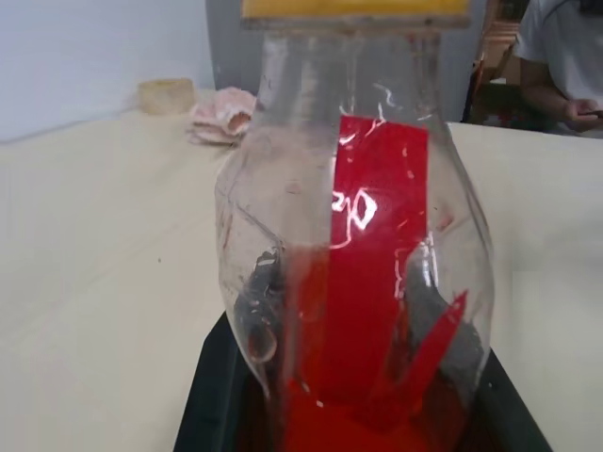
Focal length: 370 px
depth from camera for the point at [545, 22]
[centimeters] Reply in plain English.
The point at [545, 22] appears at a camera distance of 92.3 cm.
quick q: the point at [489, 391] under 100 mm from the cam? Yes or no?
Yes
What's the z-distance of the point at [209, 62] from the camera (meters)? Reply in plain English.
In this image, the depth of the point at [209, 62] is roughly 0.863 m.
